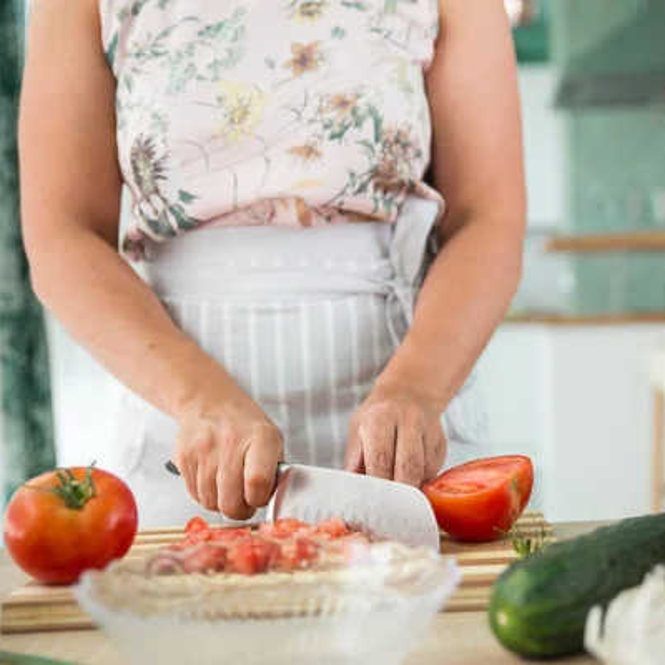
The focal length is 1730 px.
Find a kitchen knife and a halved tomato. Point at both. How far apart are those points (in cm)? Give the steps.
Kitchen knife: pixel (353, 502), depth ≈ 150.9 cm
Halved tomato: pixel (481, 496), depth ≈ 155.3 cm
Offset in the image plane ≈ 11.2 cm
Depth offset = 155.3 - 150.9 = 4.4 cm
Straight-line distance = √(offset in the image plane² + depth offset²) = √(11.2² + 4.4²) = 12.0 cm
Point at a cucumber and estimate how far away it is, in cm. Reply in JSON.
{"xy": [587, 581], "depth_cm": 123.2}
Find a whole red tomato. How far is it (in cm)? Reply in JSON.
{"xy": [68, 522], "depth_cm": 143.0}
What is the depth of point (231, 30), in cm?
195.8
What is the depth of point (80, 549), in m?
1.436
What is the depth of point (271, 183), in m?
1.920
